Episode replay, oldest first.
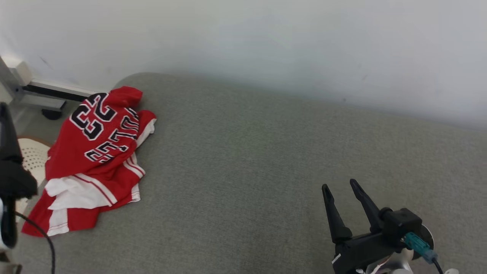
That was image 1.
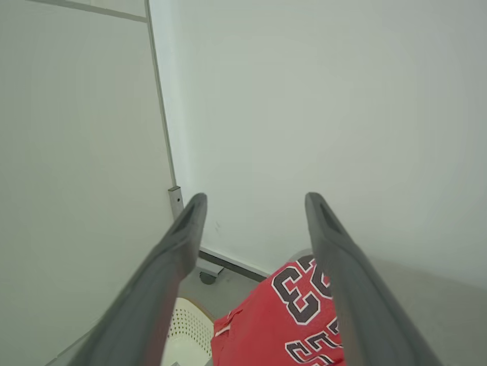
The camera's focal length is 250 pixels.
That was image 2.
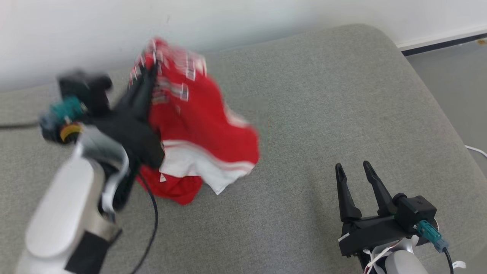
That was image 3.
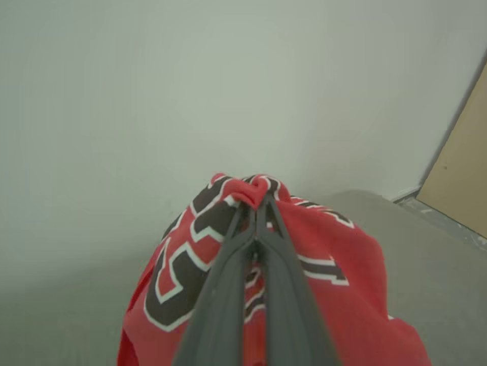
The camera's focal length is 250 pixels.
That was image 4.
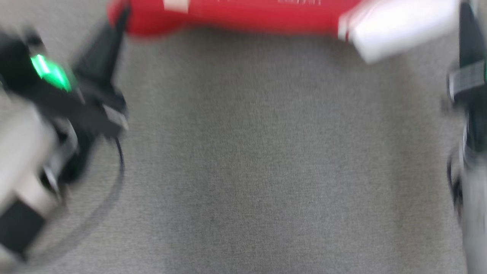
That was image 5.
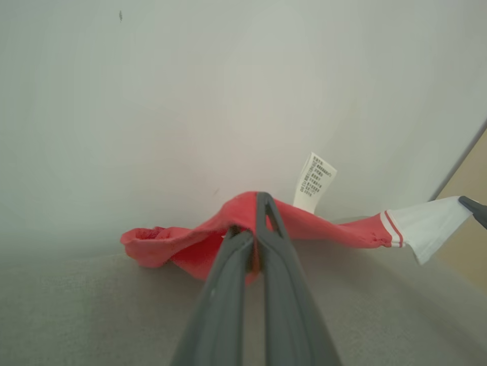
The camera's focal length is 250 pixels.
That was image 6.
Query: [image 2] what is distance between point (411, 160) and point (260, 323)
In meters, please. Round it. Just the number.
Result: 0.48
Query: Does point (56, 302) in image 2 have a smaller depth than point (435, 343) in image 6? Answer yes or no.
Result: No.
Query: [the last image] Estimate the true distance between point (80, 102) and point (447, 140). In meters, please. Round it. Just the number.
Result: 1.11
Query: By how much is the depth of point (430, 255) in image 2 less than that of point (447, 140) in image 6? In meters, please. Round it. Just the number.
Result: 0.31
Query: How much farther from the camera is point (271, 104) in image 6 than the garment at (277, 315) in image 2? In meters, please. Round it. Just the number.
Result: 0.13
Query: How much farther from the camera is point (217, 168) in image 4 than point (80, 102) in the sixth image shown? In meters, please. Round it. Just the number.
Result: 0.19
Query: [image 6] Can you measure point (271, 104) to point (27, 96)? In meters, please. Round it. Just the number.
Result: 0.34
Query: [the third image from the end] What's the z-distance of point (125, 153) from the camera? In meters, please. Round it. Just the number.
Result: 0.38
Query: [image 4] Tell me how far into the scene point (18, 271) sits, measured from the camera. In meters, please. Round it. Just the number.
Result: 0.35
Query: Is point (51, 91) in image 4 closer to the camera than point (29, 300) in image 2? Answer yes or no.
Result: Yes.
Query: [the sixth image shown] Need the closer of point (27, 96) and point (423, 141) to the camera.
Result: point (27, 96)
